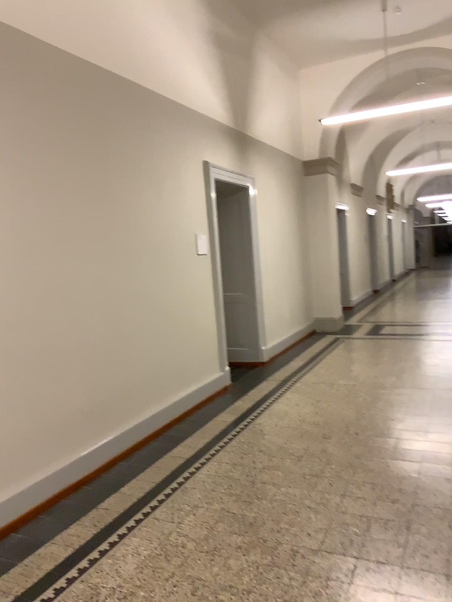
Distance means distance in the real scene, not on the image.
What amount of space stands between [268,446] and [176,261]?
1981 millimetres

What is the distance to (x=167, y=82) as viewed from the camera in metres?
4.84

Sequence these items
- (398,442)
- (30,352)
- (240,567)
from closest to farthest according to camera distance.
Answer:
(240,567), (30,352), (398,442)

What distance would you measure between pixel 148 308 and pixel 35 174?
1.57 metres

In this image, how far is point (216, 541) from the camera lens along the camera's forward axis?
2.63 meters

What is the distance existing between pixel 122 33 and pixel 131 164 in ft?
3.61

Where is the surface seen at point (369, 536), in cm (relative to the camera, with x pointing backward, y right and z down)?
(-257, 74, 124)

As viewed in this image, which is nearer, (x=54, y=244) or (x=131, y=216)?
(x=54, y=244)

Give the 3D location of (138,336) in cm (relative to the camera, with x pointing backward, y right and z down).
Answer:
(-426, -73, 36)

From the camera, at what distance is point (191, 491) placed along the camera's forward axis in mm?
3160

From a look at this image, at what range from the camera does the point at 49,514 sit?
117 inches

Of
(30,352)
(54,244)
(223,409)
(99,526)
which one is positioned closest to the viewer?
(99,526)

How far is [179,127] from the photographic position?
16.4 ft

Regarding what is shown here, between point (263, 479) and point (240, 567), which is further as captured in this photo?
point (263, 479)

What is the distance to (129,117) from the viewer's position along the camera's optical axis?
4.24m

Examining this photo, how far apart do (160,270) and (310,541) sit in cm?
271

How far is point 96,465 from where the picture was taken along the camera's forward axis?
3.59m

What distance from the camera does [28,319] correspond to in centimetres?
315

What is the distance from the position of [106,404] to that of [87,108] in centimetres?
225

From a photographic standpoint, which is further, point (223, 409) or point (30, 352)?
point (223, 409)

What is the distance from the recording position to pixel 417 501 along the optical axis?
287 cm

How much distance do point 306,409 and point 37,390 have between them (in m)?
2.42

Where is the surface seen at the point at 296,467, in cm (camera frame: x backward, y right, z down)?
(-340, 49, 118)
